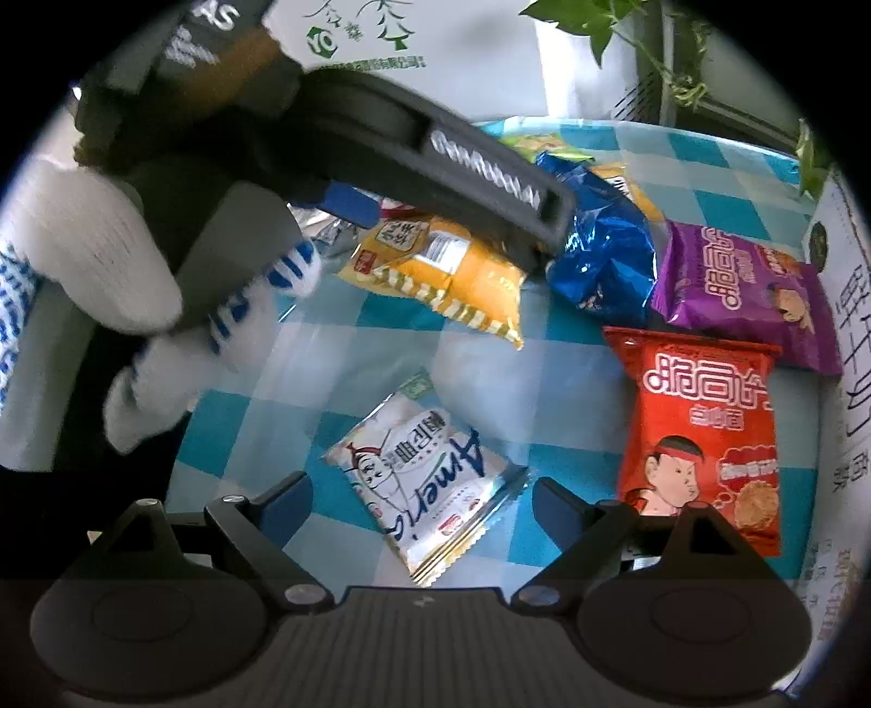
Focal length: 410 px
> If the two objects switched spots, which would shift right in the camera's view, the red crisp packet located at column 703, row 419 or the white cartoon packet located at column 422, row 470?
The white cartoon packet
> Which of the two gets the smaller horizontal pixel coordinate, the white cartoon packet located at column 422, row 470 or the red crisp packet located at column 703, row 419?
The white cartoon packet
